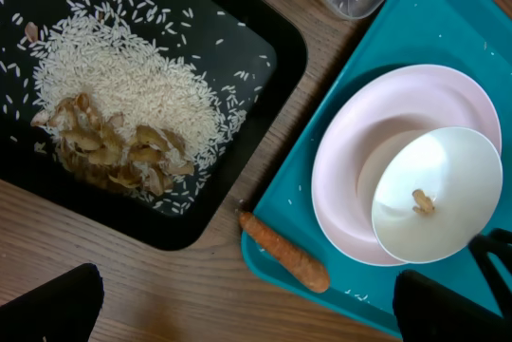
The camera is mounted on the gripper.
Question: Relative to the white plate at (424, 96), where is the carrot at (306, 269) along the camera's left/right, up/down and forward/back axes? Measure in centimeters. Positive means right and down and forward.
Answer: -10.1, 15.2, 0.9

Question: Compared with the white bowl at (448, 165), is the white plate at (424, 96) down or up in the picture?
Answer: up

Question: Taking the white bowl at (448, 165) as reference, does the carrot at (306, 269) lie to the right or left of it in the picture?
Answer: left

